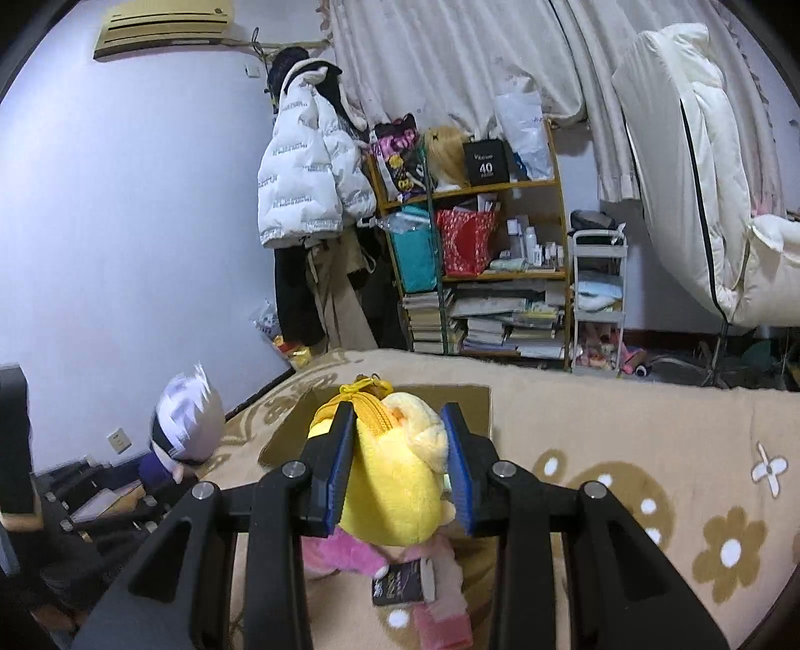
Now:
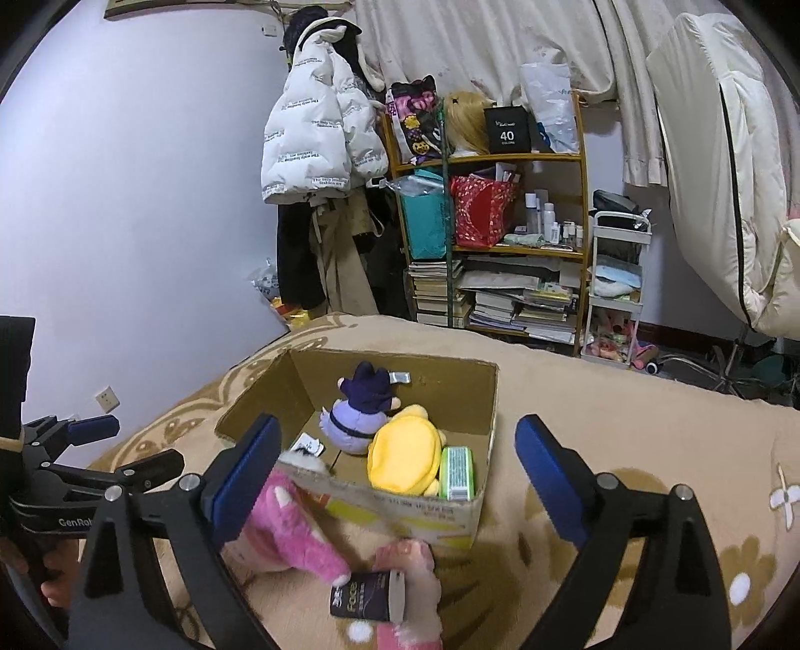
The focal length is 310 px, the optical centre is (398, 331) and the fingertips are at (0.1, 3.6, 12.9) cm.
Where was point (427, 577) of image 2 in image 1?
[450, 563]
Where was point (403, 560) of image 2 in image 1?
[429, 550]
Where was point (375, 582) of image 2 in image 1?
[409, 569]
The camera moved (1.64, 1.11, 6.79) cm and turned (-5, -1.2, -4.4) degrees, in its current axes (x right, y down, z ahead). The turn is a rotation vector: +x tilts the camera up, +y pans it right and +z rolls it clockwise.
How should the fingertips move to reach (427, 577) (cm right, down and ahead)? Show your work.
In image 1: (450, 563)
Lens distortion: large, but it mostly cancels out here
Corrected for the turn = (450, 563) rotated by (5, 1.2, 4.4) degrees = (437, 527)
Parallax in y = 527 - 577 = -50 px
Pixels from centre = 527 - 331 = 196 px
Depth = (focal length * move down - pixels from centre * move ahead) / parallax = (310 * 1.11 - 196 * 6.79) / (-50) = (344.1 - 1330.84) / (-50) = -986.74 / (-50) = 19.7 cm
Right of the camera ~ 2.4 cm
Down from the camera ~ 20.5 cm
From the fingertips = (right, down, depth) - fingertips = (2.4, 20.5, 19.7) - (0.1, 3.6, 12.9) = (2.3, 16.9, 6.8) cm
Between the fingers? no
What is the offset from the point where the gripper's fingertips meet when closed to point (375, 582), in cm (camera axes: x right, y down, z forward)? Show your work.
In image 1: (409, 569)
Lens distortion: large, but it mostly cancels out here
Corrected for the turn = (409, 569) rotated by (5, 1.2, 4.4) degrees = (398, 529)
Parallax in y = 529 - 582 = -53 px
Pixels from centre = 529 - 331 = 198 px
Depth = (focal length * move down - pixels from centre * move ahead) / parallax = (310 * 1.11 - 198 * 6.79) / (-53) = (344.1 - 1344.42) / (-53) = -1000.32 / (-53) = 18.9 cm
Right of the camera ~ -1.9 cm
Down from the camera ~ 20.3 cm
From the fingertips = (right, down, depth) - fingertips = (-1.9, 20.3, 18.9) - (0.1, 3.6, 12.9) = (-2.0, 16.7, 6.0) cm
Between the fingers? no
